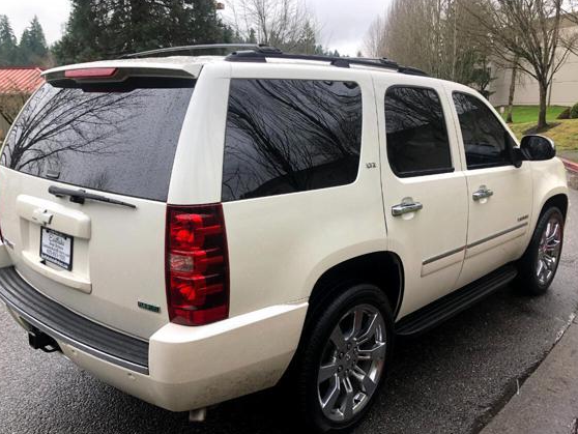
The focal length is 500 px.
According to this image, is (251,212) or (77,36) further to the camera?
(77,36)

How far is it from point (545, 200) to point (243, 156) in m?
3.29

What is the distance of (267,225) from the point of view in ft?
7.02

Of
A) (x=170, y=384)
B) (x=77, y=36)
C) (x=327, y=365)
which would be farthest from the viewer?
(x=77, y=36)

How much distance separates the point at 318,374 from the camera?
8.09 ft

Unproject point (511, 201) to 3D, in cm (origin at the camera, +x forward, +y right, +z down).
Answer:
(389, 169, -12)

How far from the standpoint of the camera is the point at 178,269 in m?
1.97

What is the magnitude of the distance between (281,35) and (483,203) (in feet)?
73.1

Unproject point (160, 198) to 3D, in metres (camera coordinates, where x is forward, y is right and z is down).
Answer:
(1.98, -0.51, -0.07)

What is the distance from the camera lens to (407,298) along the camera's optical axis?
3.03 m

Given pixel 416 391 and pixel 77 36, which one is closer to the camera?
pixel 416 391

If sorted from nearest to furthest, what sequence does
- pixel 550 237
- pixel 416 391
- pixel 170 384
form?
pixel 170 384 → pixel 416 391 → pixel 550 237

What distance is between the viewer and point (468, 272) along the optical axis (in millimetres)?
3600

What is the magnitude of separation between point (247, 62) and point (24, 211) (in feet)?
4.58

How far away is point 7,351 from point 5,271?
34.9 inches

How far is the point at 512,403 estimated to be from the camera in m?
3.01

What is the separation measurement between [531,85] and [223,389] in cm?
5828

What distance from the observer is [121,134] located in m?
2.24

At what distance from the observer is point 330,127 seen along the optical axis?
2.55 metres

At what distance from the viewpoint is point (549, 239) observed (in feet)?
15.4

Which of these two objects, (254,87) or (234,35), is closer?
(254,87)

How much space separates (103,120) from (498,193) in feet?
9.11

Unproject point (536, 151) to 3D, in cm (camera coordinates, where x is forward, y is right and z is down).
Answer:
(409, 196, -52)
